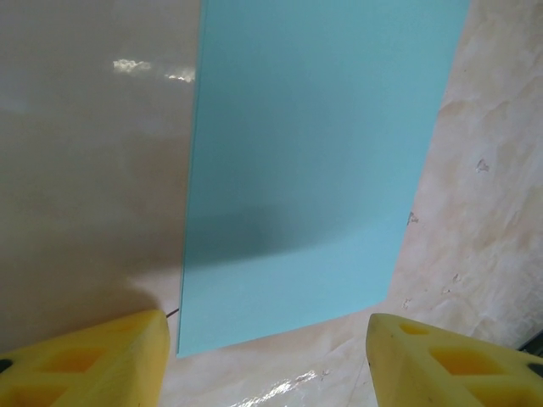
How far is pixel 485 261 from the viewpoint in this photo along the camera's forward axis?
0.211 metres

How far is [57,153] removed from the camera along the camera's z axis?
2.66 inches

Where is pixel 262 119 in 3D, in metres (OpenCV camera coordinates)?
(-0.001, -0.023, 0.089)

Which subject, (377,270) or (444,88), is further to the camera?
(377,270)

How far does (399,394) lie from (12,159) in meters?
0.094

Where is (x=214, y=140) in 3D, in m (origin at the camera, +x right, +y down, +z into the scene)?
(-0.013, -0.017, 0.084)

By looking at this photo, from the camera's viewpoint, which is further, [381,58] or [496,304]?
[496,304]

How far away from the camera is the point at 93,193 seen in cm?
7.4

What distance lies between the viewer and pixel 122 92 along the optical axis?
0.070 m

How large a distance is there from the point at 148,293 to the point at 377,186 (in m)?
0.087

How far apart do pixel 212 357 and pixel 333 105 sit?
0.299 ft

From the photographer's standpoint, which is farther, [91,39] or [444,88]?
[444,88]

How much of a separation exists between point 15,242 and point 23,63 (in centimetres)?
3.6

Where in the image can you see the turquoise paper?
(314, 170)

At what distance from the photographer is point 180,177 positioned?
8.3 centimetres

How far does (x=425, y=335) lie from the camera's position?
7.5cm

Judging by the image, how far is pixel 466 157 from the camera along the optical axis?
0.152 m

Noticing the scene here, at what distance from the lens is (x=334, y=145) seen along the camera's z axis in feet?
0.349
